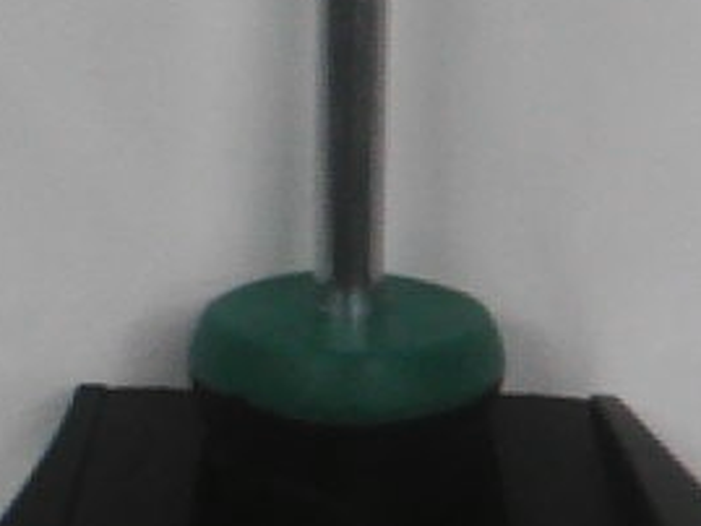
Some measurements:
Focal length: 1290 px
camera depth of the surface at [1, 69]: 5 in
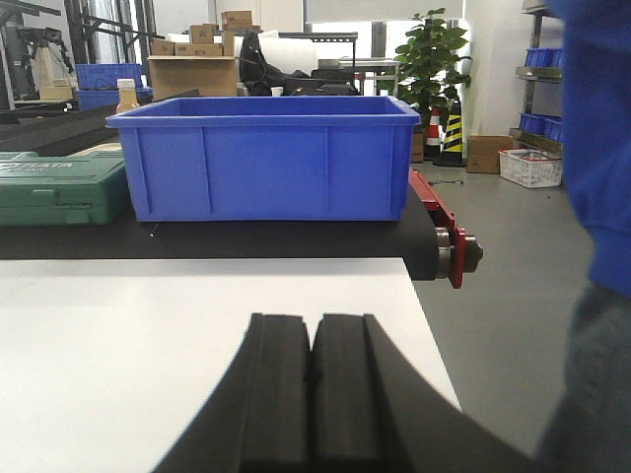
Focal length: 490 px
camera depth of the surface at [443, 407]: 3 in
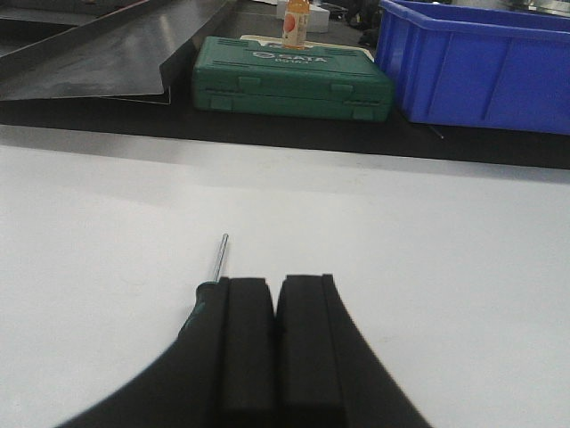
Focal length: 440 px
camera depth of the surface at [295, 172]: 26 in
